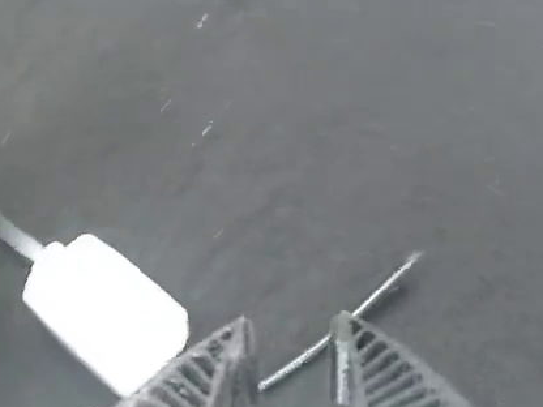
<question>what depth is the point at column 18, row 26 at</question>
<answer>25.2 cm</answer>
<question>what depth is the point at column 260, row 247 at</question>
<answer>22.4 cm</answer>
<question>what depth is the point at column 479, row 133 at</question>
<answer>26.5 cm</answer>
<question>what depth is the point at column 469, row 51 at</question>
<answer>28.7 cm</answer>
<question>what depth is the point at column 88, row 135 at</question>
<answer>23.4 cm</answer>
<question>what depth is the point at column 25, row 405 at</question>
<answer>18.8 cm</answer>
